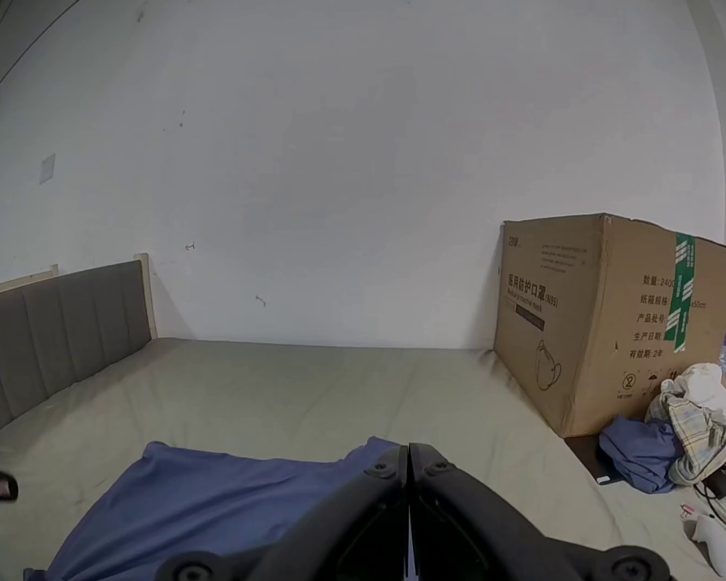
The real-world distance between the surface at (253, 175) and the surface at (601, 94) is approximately 149.6 cm.
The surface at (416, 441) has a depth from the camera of 58.8 cm.
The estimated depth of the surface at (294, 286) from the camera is 118.5 cm.
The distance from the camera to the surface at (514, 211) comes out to 104.7 cm.
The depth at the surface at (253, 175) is 112.7 cm.
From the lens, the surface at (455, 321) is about 114.6 cm away.
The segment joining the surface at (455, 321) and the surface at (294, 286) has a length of 63.6 cm.
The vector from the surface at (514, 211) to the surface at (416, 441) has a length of 89.6 cm.
